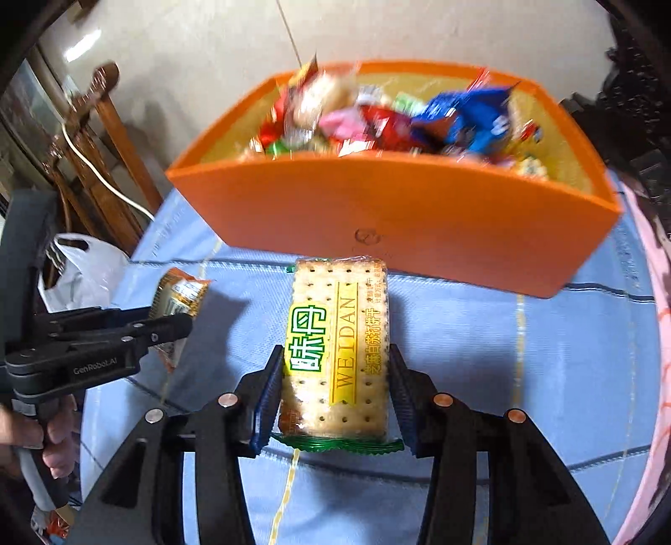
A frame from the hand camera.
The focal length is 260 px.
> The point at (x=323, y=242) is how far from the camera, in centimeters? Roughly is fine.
21 cm
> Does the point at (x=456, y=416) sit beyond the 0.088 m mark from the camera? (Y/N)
N
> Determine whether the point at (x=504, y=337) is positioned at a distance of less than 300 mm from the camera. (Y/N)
Y
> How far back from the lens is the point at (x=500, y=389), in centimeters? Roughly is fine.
15 cm
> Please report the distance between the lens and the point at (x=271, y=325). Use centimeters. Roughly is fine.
22 cm
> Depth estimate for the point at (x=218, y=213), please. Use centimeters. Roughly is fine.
21 cm
